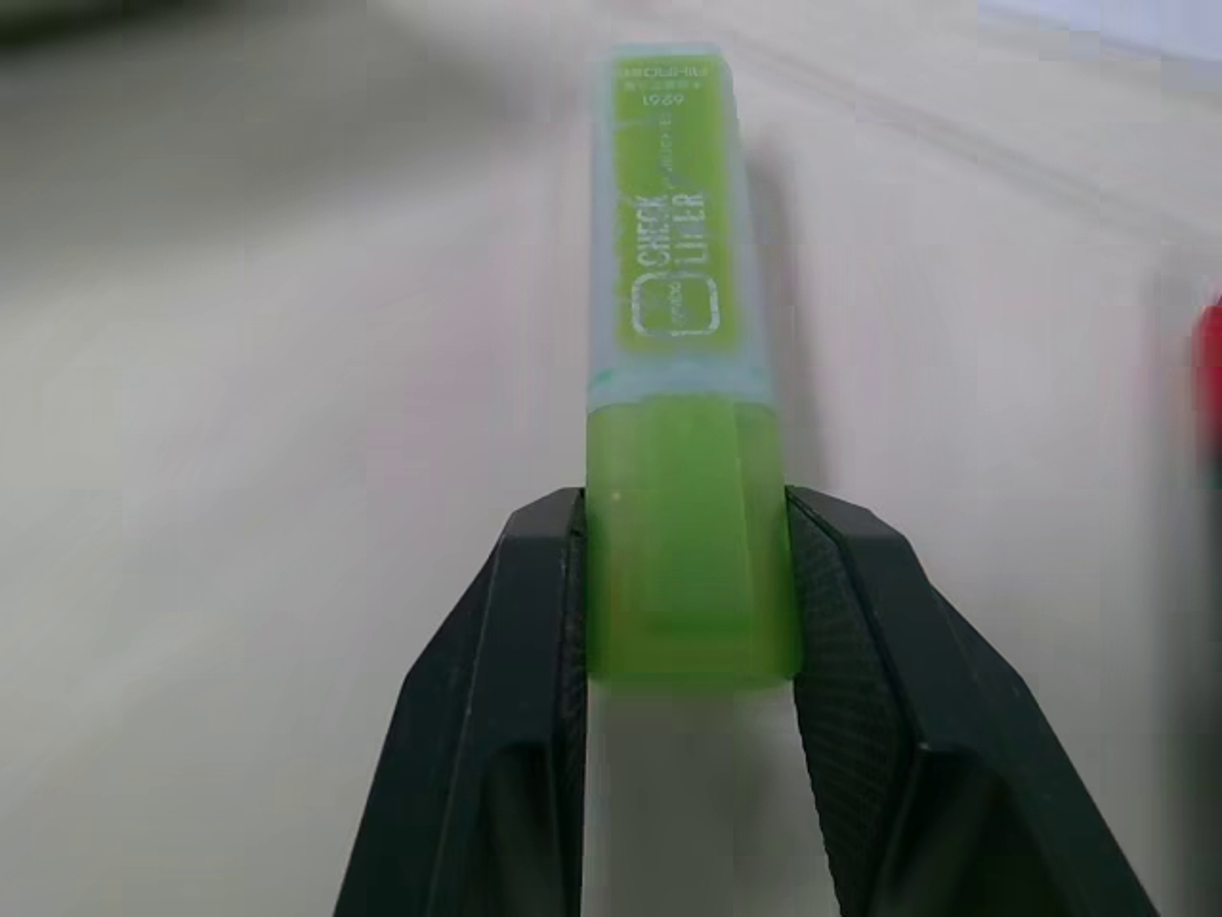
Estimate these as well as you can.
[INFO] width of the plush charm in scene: Not in view.
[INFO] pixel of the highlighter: 682,365
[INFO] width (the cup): Not found.
